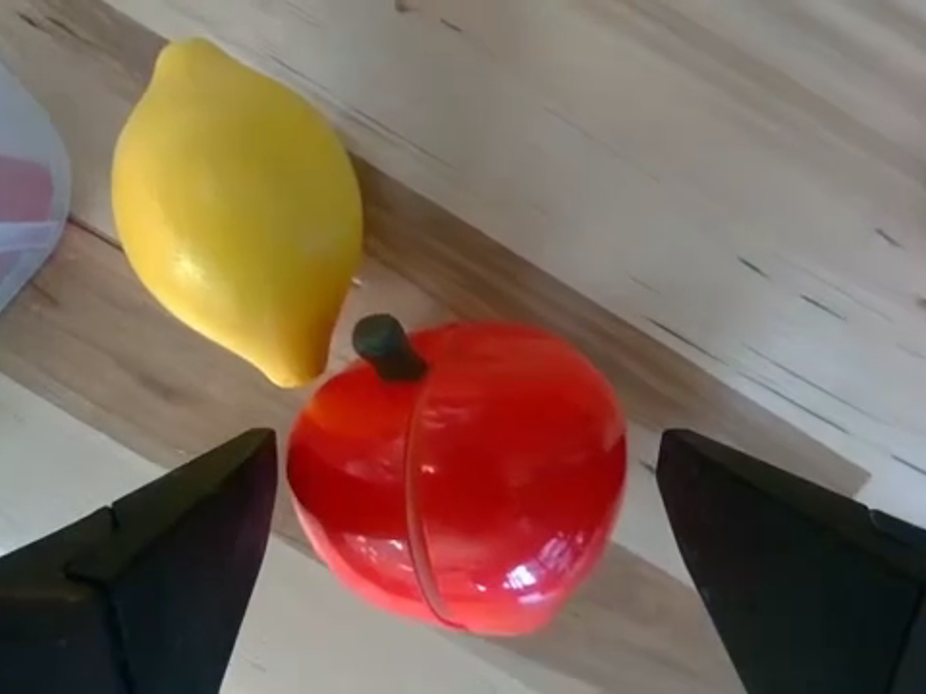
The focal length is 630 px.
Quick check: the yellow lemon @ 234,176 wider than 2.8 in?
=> nope
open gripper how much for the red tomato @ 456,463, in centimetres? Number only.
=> 5.5
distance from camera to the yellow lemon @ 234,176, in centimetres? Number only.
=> 9.9
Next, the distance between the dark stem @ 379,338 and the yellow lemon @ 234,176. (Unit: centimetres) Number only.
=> 3.5
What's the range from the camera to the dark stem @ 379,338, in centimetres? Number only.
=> 9.8
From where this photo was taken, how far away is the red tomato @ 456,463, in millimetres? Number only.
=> 92
